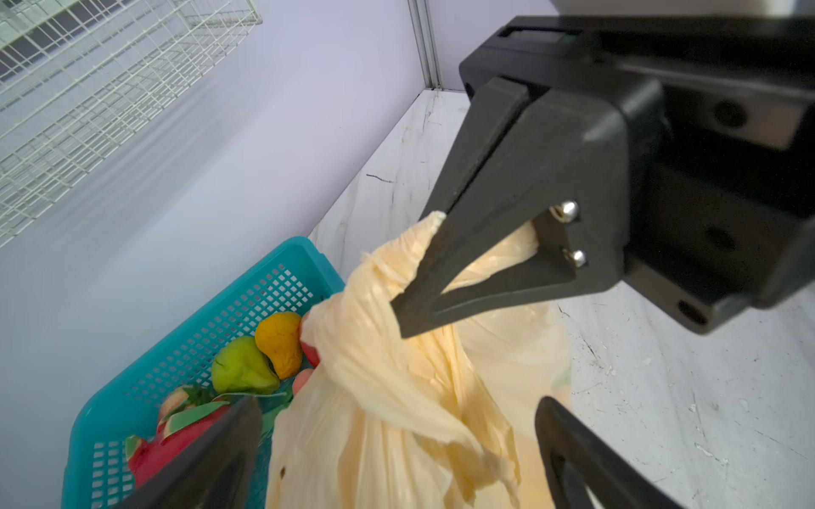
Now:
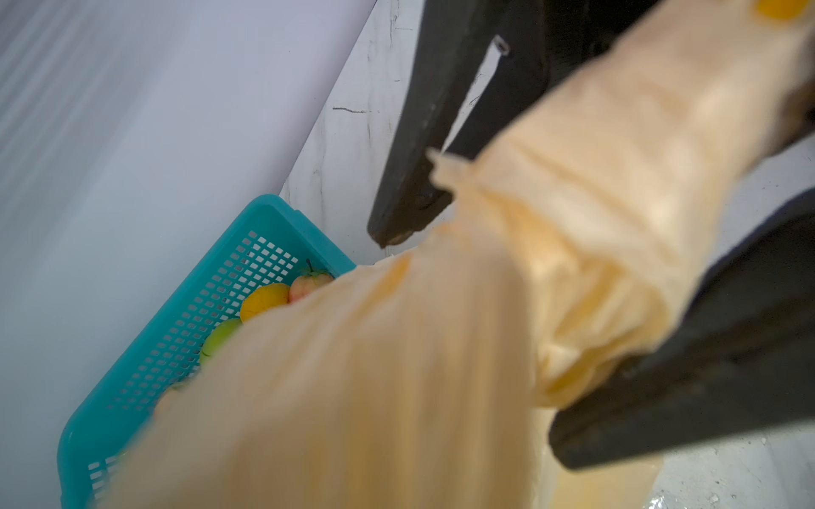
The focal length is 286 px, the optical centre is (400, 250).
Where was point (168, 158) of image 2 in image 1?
[229, 195]
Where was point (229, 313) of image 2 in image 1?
[245, 331]
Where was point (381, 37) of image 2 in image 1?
[415, 126]
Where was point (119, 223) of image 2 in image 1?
[179, 239]
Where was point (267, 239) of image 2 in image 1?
[292, 272]
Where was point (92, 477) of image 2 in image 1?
[94, 456]
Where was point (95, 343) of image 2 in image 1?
[131, 335]
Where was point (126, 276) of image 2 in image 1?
[172, 282]
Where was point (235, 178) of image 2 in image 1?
[276, 218]
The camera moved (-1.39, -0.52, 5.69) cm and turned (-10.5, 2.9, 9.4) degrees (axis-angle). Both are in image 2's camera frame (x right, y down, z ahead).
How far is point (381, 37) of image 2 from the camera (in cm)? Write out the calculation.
Same point in image 1: (415, 126)
Lens distortion: small, but non-square pixels can throw off triangulation
Estimated depth ≈ 52.0 cm
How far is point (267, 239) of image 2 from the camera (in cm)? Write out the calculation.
Same point in image 1: (292, 272)
Lens distortion: small
Without the rotation = (292, 272) rotated by (10.5, -2.9, -9.4) degrees = (276, 238)
Parallax in x = 276 - 267 = 9 px, too small to triangulate
Estimated depth ≈ 35.6 cm
